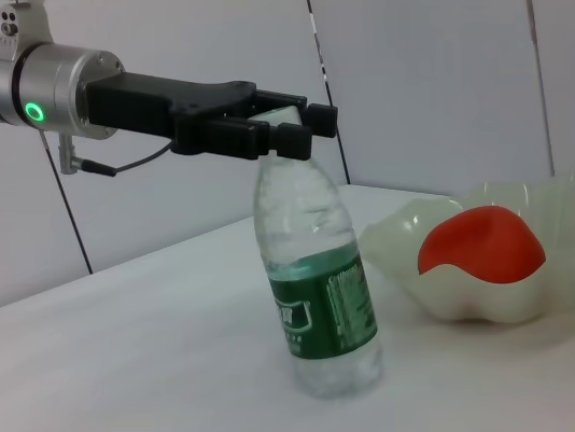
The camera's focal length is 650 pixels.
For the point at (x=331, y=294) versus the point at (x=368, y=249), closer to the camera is the point at (x=331, y=294).
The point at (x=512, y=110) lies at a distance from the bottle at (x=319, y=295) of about 39 cm.
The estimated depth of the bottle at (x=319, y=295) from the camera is 38 cm.
